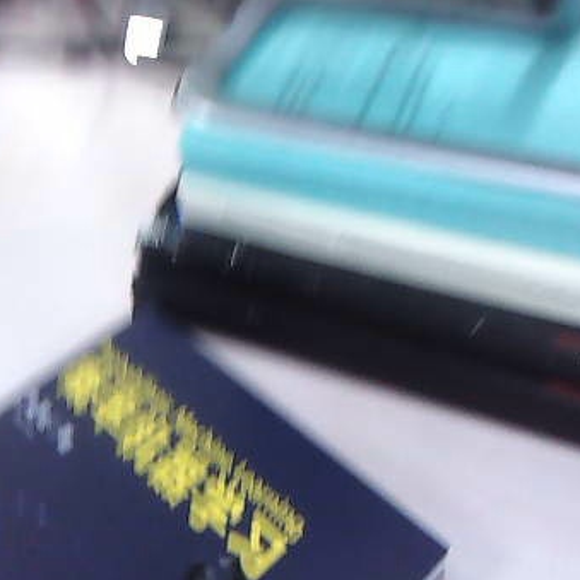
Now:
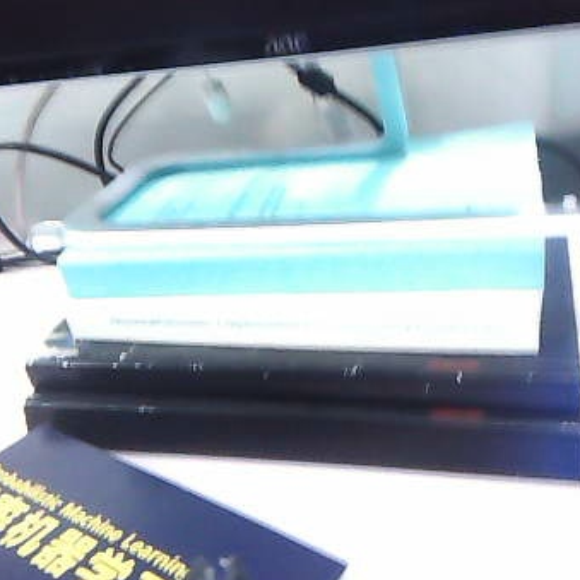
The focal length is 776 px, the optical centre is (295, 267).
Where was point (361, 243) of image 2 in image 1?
[514, 198]
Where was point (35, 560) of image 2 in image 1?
[151, 482]
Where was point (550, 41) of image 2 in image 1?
out of view
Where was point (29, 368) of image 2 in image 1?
[139, 249]
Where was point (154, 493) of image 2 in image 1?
[265, 418]
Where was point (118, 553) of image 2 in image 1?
[230, 483]
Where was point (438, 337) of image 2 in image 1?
[574, 311]
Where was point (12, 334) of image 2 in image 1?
[107, 158]
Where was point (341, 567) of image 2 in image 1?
[442, 550]
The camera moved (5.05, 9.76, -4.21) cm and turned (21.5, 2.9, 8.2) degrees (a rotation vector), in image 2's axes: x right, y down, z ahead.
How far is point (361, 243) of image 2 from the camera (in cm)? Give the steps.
Match in image 1: (514, 198)
Lens distortion: small
Corrected for the turn = (514, 198) rotated by (-21.5, -2.9, -8.2) degrees = (487, 465)
Shift in y = 465 - 243 = 222 px
Pixels from centre = 465 - 267 = 198 px
Depth = (focal length · move down - pixels from centre · move ahead) / shift = (776 · 9.76 - 198 · (-4.21)) / 222 = (7573.76 - (-833.58)) / 222 = 8407.34 / 222 = 37.9 cm
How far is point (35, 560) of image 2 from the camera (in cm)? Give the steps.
Match in image 1: (151, 482)
Lens distortion: small
Corrected for the turn = (151, 482) rotated by (-21.5, -2.9, -8.2) degrees = (138, 884)
Shift in y = 884 - 560 = 324 px
Pixels from centre = 884 - 267 = 617 px
Depth = (focal length · move down - pixels from centre · move ahead) / shift = (776 · 9.76 - 617 · (-4.21)) / 324 = (7573.76 - (-2597.57)) / 324 = 10171.33 / 324 = 31.4 cm
